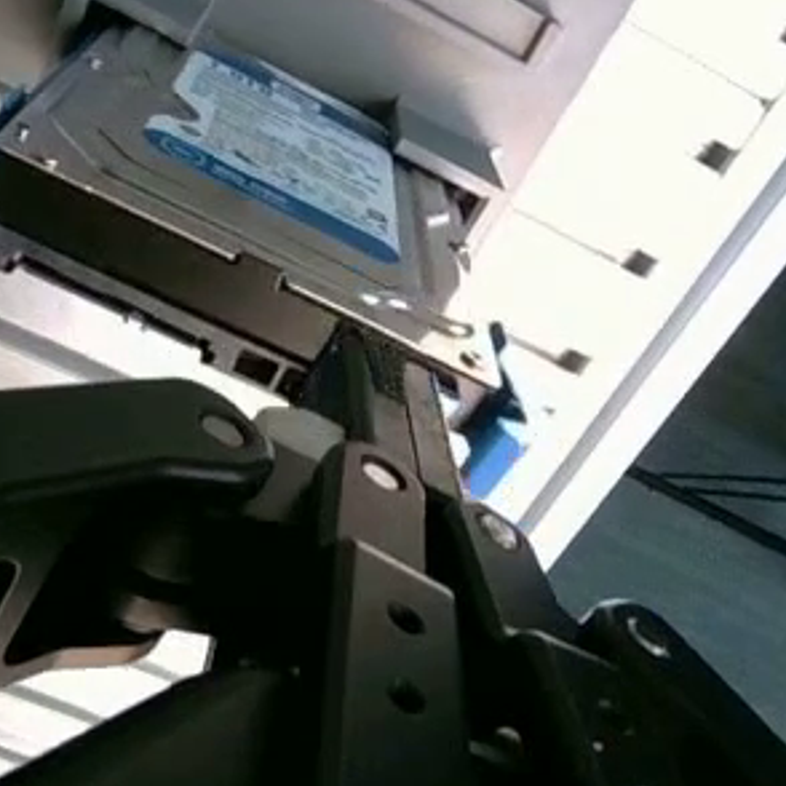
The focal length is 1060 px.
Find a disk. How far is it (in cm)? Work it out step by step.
Position in the image: (249, 159)
Edge pixels: (13, 116), (457, 287)
Size in pixels = √((457 - 13)² + (287 - 116)²) = 476 px
Actual size ≈ 9.6 cm
Depth = focal length × actual size / size in pixels = 1060 × 9.6 / 476 = 21.4 cm
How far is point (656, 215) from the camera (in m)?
0.335
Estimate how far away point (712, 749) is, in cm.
10.1
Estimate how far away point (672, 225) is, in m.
0.337
